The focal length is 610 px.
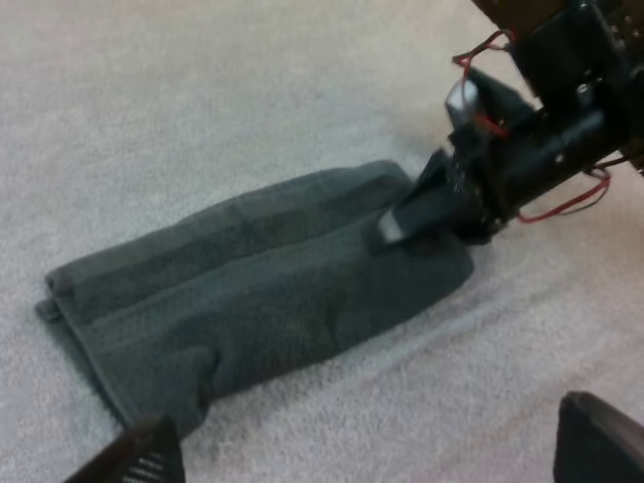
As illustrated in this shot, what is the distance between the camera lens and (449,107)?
46.3cm

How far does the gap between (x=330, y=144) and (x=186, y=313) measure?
0.201 meters

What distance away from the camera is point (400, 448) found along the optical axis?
38.9cm

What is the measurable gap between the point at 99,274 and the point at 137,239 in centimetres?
3.5

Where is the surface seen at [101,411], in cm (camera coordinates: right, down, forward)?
(-13.2, 9.0, 35.0)

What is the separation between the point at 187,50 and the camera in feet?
1.733

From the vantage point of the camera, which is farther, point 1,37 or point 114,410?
point 1,37

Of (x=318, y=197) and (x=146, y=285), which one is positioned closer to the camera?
(x=146, y=285)

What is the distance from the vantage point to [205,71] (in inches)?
20.51

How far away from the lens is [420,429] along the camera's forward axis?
1.312ft

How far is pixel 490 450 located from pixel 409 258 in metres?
0.148

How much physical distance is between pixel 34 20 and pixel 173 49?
109mm

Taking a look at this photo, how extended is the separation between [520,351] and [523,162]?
143mm

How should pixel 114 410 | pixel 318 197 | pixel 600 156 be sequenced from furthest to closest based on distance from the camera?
pixel 318 197
pixel 600 156
pixel 114 410

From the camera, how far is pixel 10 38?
47.8cm

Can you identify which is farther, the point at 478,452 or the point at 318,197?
the point at 318,197

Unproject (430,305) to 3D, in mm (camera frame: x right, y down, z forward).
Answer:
(71, 40, 455)

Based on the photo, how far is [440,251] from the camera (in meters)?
0.477

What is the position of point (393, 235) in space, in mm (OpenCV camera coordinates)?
(43, -11, 445)

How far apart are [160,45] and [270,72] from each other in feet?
0.309

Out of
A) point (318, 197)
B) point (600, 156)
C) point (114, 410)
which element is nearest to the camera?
point (114, 410)

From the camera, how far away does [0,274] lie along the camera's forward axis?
0.375 meters

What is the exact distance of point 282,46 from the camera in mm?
568
